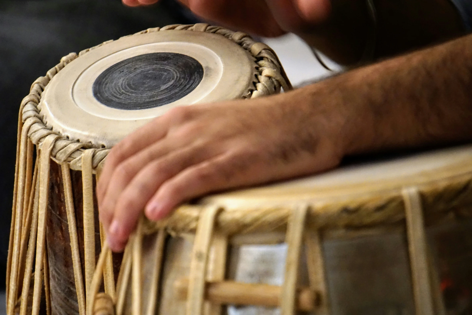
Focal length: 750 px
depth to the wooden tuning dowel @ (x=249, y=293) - 34.6 centimetres
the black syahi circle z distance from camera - 53.2 centimetres
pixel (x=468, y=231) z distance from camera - 34.9 centimetres
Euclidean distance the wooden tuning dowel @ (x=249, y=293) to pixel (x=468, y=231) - 10.6 centimetres
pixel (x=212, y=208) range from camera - 35.1 centimetres
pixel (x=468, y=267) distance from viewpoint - 34.8 centimetres
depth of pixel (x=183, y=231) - 36.2 centimetres
